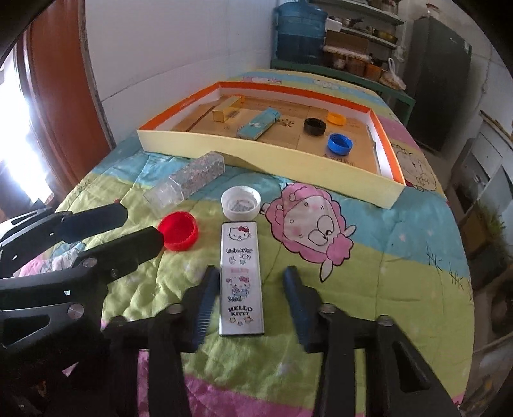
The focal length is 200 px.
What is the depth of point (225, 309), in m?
0.10
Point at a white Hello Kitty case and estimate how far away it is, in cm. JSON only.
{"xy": [241, 316], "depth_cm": 10.0}
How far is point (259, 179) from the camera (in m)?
0.18
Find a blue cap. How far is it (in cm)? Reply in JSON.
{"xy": [339, 144], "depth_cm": 22.1}
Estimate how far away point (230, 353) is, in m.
0.10
